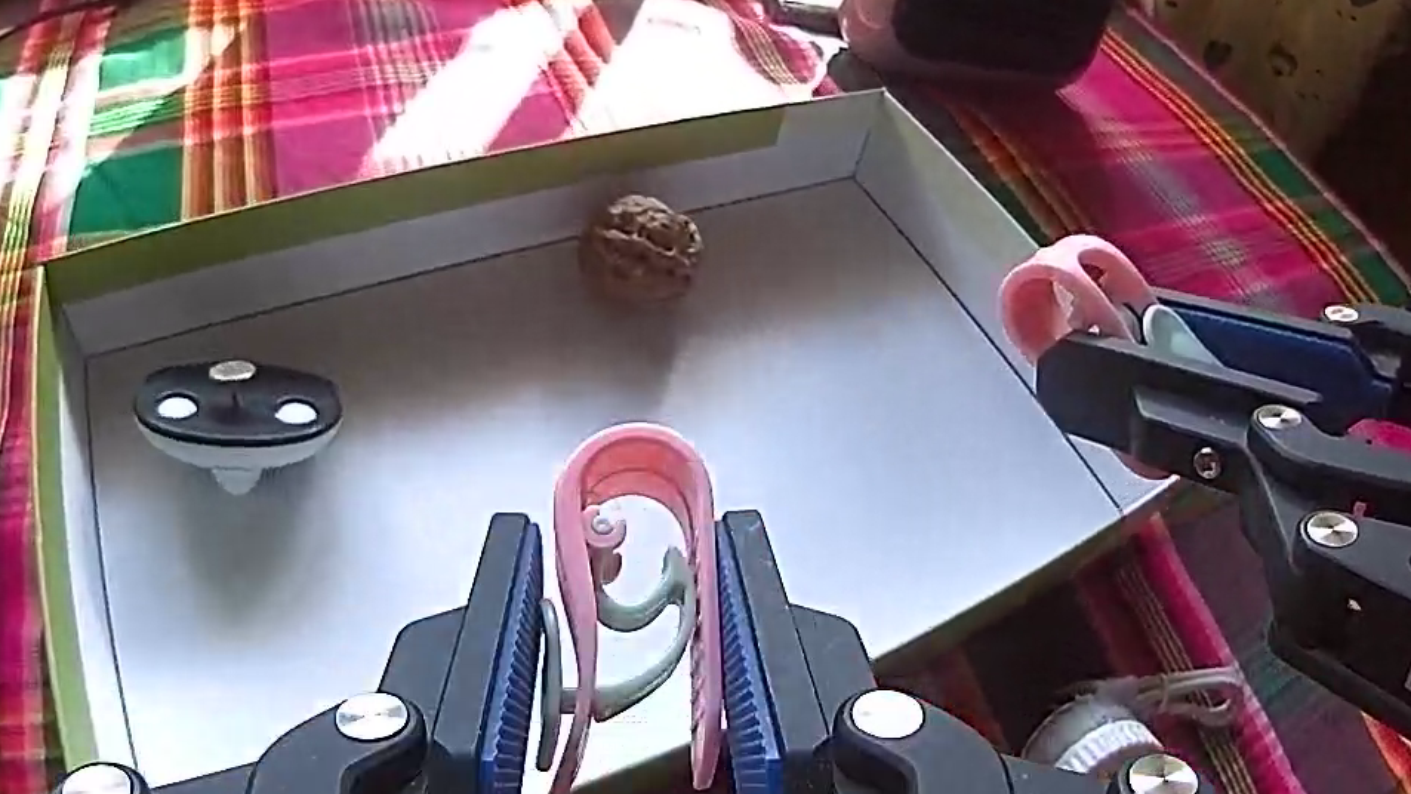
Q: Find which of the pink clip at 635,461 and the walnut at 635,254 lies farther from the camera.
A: The walnut
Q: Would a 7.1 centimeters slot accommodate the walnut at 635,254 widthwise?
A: Yes
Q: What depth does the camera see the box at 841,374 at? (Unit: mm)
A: Around 233 millimeters
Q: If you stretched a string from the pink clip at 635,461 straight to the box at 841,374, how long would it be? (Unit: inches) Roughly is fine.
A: Around 5 inches
